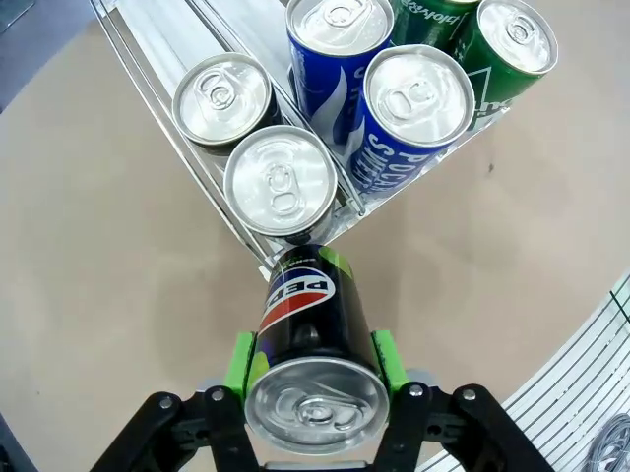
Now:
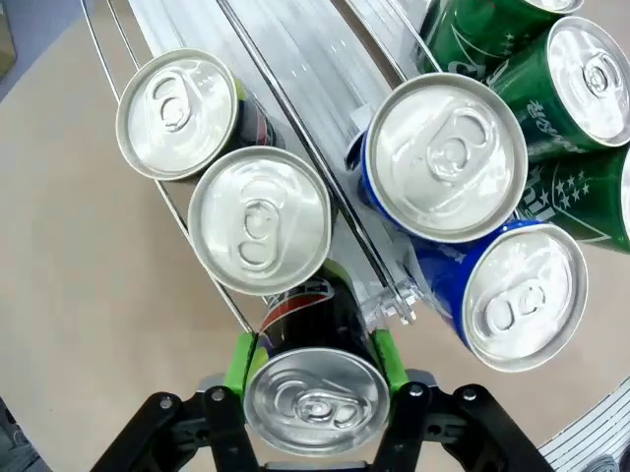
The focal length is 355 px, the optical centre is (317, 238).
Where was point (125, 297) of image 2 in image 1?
[117, 253]
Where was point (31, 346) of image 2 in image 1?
[26, 327]
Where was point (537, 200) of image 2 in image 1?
hidden
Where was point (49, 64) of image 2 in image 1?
[54, 73]
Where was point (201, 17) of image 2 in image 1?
[181, 22]
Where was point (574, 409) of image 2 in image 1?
[565, 326]
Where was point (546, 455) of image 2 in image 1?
[551, 382]
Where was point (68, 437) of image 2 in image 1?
[58, 425]
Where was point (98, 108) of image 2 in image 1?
[98, 99]
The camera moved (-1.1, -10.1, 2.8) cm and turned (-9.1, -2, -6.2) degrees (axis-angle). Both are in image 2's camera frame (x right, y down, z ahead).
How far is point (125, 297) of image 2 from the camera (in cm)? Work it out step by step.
Match in image 1: (117, 253)
Lens distortion: too large to triangulate
Estimated depth ≈ 26.4 cm
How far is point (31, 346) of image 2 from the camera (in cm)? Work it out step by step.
Match in image 1: (26, 327)
Lens distortion: too large to triangulate
Estimated depth ≈ 28.1 cm
